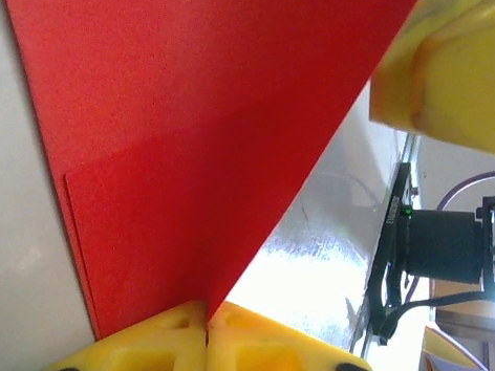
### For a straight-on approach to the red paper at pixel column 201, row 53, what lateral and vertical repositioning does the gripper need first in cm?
Left 0.1 centimetres, up 5.7 centimetres.

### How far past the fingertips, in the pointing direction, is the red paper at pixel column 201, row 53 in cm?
Approx. 1.8 centimetres.

